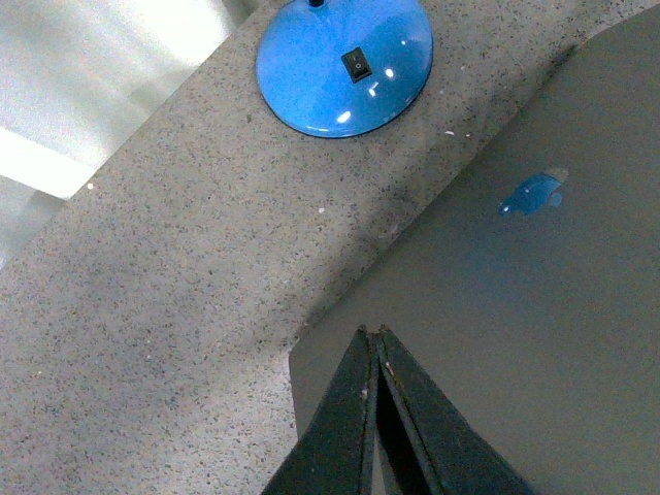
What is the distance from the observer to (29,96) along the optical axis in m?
0.283

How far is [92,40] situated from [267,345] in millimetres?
262

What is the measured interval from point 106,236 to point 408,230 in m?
0.245

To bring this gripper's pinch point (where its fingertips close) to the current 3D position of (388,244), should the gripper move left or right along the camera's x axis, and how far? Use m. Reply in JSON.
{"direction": "right", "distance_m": 0.032}

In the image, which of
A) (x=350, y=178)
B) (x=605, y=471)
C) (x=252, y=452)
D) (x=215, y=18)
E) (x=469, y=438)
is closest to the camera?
(x=469, y=438)

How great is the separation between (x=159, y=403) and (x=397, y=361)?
0.268 metres

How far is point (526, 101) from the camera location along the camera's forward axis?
290 millimetres

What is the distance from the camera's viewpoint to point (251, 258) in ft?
1.005

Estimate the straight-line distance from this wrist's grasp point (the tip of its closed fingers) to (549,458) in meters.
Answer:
0.065

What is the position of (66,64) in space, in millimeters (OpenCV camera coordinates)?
(-193, -139, 299)

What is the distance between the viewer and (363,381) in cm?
7.7

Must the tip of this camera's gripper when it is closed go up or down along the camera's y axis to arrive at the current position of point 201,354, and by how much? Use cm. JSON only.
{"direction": "down", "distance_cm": 5.2}

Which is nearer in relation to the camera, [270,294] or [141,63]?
[270,294]

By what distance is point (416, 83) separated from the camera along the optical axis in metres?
0.301

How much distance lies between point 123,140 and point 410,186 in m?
0.260

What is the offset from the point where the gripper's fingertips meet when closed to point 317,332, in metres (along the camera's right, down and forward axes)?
(-0.017, 0.030, 0.166)

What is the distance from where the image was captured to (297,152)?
31.9 centimetres

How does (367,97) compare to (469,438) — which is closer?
(469,438)

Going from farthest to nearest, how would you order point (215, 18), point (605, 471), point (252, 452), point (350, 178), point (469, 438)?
point (215, 18) → point (350, 178) → point (252, 452) → point (605, 471) → point (469, 438)

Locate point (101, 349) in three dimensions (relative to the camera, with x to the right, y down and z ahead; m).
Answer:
(-0.177, 0.074, 0.317)

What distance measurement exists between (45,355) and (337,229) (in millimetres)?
255

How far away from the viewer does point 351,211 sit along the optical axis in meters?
0.299

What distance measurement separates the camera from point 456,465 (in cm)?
6.1

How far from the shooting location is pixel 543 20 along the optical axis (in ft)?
0.987

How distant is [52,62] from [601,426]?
14.70 inches

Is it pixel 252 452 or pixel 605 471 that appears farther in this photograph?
pixel 252 452

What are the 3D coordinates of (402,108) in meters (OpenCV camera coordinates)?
(0.054, -0.106, 0.302)
